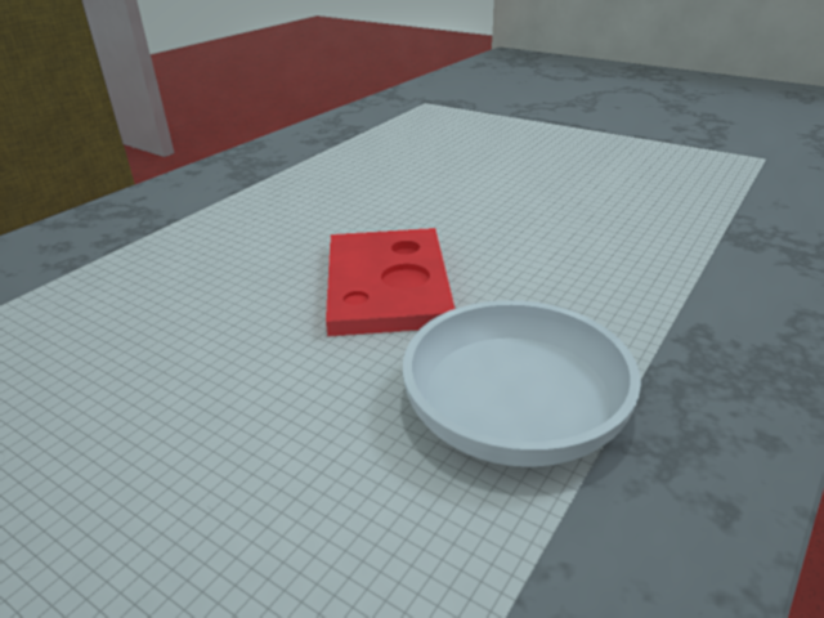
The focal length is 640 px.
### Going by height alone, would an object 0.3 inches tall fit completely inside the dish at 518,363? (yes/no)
Yes.

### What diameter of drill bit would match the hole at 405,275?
1.2 inches.

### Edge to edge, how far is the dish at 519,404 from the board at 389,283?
0.6 inches.

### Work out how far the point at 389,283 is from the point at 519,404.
5.0 inches.

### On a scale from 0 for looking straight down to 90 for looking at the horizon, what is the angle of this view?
56°.

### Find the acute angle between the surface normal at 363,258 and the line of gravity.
0°.

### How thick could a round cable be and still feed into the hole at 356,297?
0.6 inches.

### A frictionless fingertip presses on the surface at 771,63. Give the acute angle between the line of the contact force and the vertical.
90°.

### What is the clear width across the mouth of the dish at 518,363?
3.9 inches.

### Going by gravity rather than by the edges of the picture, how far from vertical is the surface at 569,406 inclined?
90°.

